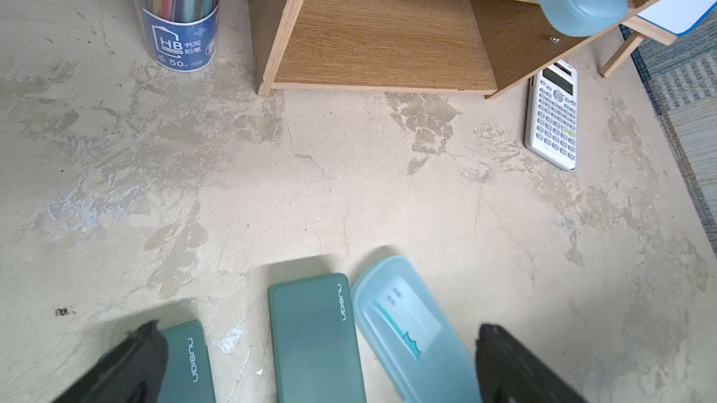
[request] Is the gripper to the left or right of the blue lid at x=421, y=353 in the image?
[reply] left
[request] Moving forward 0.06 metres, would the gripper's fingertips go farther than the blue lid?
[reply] No
